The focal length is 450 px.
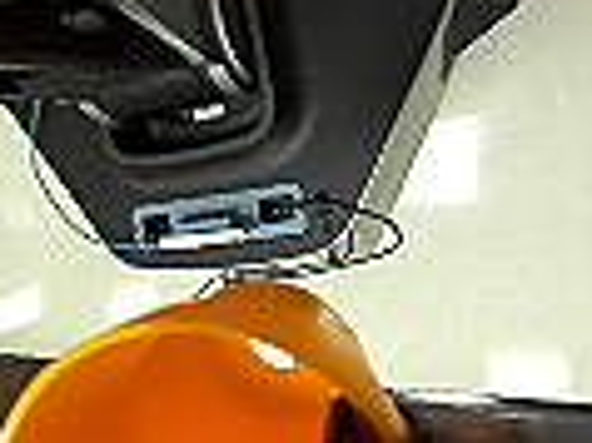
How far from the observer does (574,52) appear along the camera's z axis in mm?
627

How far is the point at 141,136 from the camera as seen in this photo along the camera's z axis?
542mm

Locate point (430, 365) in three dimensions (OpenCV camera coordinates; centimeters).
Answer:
(24.8, 26.7, 82.9)

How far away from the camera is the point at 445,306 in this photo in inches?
31.00

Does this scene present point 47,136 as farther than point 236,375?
Yes

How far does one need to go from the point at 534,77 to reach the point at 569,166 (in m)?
0.14

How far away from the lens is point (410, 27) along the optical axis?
0.40 metres

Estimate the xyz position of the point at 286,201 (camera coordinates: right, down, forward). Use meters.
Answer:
(-0.010, -0.020, 0.459)

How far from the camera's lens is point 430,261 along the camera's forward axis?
2.541ft

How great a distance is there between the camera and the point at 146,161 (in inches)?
19.27

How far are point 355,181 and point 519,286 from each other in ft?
1.52

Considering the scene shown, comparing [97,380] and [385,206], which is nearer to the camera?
[97,380]

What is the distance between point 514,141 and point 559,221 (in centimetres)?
14.4

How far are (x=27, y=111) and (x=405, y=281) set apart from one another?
633 millimetres

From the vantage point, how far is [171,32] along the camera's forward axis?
0.34 m

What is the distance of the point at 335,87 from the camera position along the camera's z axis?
423 millimetres

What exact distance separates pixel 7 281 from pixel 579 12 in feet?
4.44

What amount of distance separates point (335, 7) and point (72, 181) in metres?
0.39

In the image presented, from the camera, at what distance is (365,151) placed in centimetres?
42.2

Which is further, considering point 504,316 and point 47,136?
point 504,316

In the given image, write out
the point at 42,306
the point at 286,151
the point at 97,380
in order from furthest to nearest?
1. the point at 42,306
2. the point at 286,151
3. the point at 97,380

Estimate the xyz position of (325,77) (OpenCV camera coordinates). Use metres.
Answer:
(0.028, -0.137, 0.424)

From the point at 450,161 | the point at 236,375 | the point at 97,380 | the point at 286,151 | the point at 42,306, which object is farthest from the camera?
the point at 42,306
